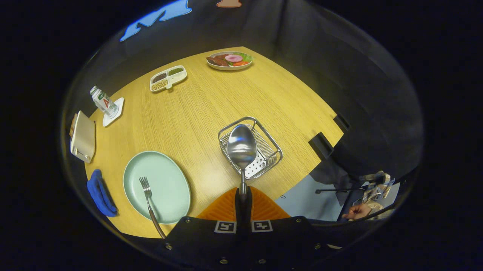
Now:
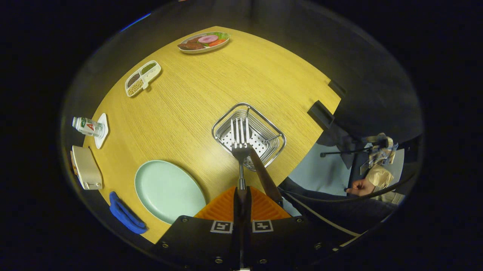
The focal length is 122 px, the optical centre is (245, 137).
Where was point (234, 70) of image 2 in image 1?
[250, 93]
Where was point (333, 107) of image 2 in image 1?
[334, 140]
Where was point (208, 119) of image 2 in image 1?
[216, 130]
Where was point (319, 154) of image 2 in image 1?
[315, 191]
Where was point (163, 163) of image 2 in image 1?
[162, 157]
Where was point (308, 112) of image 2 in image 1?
[309, 142]
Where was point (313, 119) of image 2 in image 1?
[312, 149]
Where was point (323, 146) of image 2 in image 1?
[320, 184]
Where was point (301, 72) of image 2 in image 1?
[310, 104]
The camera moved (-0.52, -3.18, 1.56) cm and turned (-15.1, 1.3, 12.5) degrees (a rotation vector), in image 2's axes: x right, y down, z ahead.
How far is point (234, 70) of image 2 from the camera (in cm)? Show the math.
Same point in image 1: (250, 93)
Lens distortion: too large to triangulate
Depth ≈ 30.3 cm
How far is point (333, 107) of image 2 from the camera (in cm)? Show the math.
Same point in image 1: (334, 140)
Lens distortion: too large to triangulate
Depth ≈ 30.9 cm
